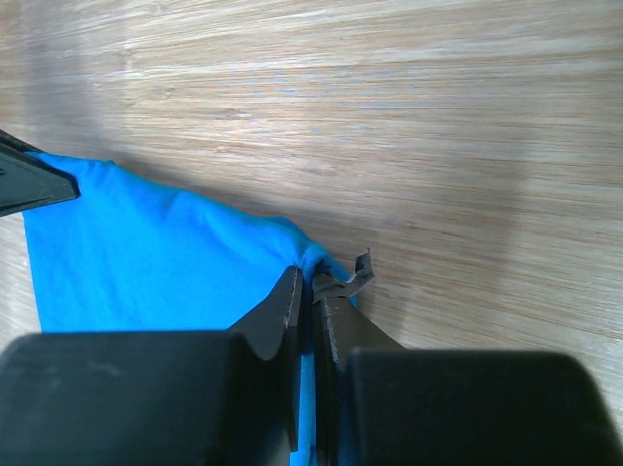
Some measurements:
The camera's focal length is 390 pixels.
### Work out how far the surface at (212, 322) is from the camera's viewpoint.
About 19.7 cm

### The surface at (260, 318) — depth?
About 9.4 cm

### What distance is the surface at (614, 457) from the camera at?
About 2.9 cm

### From the surface at (260, 318), how far is the surface at (168, 24)?
About 18.7 cm

### Can you tell how far the surface at (168, 24) is from the camera?
About 21.0 cm

### Along the viewing direction, how far away is the surface at (552, 156)?
About 12.2 cm

### Please tell me the depth of the surface at (95, 351) as seen from the camera.
About 3.4 cm

### Check whether the distance from the camera to the surface at (614, 289) is below 5 cm. Reply YES or NO.
NO

